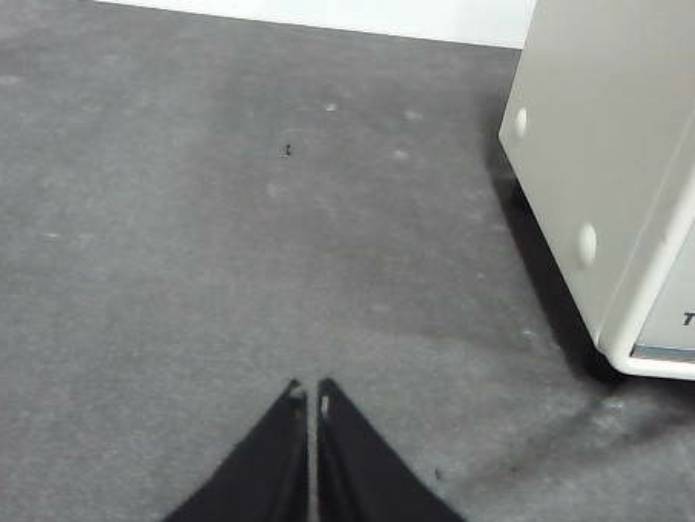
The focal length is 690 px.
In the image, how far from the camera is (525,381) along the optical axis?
0.31 metres

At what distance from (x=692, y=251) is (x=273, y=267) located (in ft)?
0.61

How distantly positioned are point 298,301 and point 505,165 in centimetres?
21.6

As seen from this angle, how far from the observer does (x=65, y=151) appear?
42.2cm

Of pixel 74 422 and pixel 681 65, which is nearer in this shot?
pixel 681 65

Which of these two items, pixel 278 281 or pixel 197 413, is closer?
pixel 197 413

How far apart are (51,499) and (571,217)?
0.783 ft

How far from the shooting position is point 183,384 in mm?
278

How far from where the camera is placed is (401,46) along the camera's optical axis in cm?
66.9

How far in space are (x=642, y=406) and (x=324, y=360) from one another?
13.4 cm

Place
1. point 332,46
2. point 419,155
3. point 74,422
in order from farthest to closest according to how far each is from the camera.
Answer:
1. point 332,46
2. point 419,155
3. point 74,422

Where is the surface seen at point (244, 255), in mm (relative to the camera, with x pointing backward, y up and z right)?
(-357, 3, -53)

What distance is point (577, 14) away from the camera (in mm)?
327

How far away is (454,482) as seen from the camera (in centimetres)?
25.8

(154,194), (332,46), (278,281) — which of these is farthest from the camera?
(332,46)

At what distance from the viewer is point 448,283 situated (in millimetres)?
359

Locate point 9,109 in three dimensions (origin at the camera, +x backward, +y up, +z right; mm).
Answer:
(-459, 102, -228)

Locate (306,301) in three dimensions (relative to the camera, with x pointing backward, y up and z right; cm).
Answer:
(-33.2, -1.9, -2.0)

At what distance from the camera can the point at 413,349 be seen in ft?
1.03

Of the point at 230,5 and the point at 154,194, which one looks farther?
the point at 230,5

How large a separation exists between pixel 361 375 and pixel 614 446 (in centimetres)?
10.2

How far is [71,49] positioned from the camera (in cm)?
56.2

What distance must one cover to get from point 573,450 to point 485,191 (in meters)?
0.21
